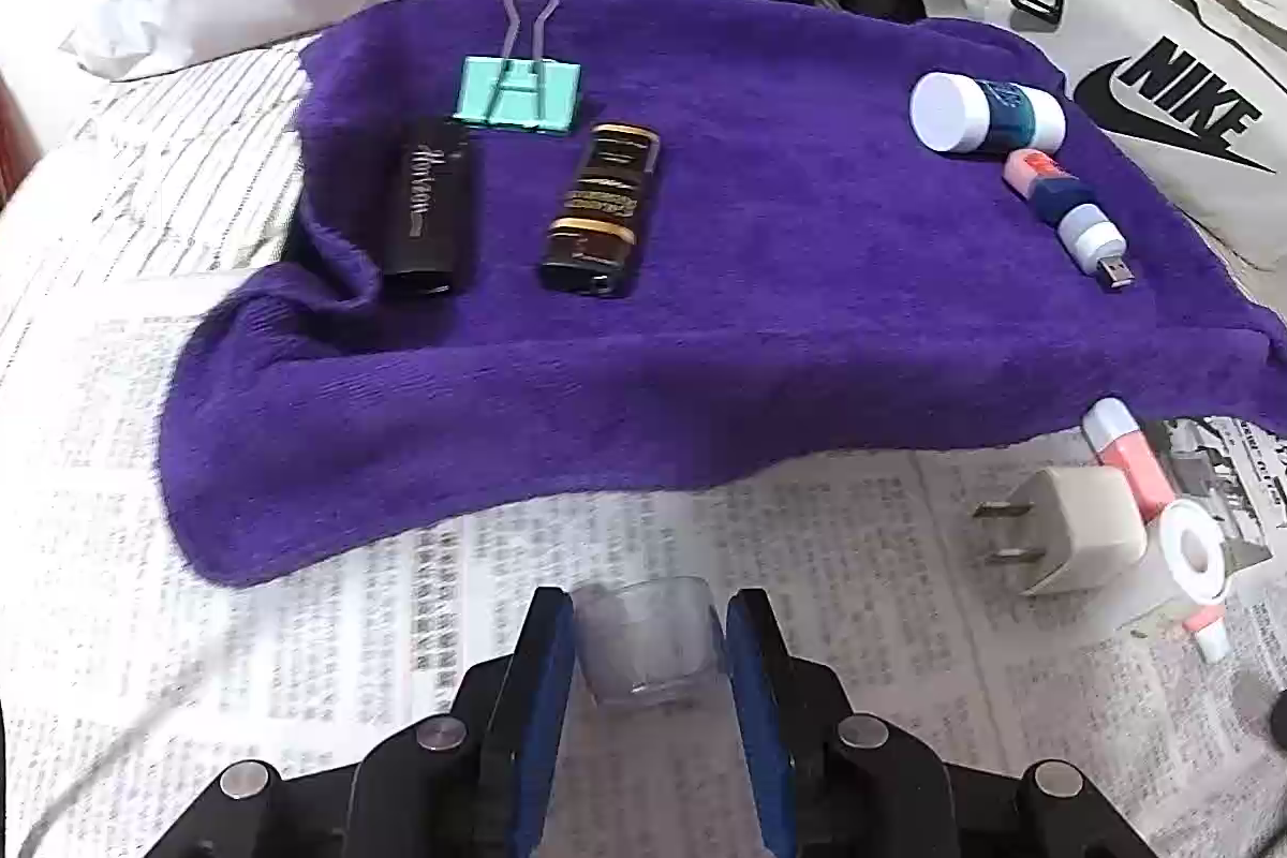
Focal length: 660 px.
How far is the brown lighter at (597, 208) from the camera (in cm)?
19.2
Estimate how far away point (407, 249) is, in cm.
16.0
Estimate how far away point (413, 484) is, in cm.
12.8
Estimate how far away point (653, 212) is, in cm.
19.4
